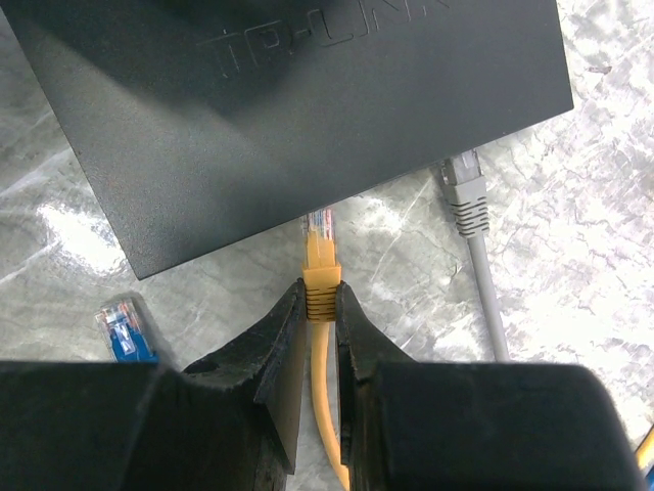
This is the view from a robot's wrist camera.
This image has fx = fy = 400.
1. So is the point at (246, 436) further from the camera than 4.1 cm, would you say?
Yes.
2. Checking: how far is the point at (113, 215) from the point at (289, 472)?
8.2 cm.
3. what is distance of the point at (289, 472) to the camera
10.2 cm.
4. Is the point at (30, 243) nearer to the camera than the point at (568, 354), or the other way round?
The point at (30, 243).
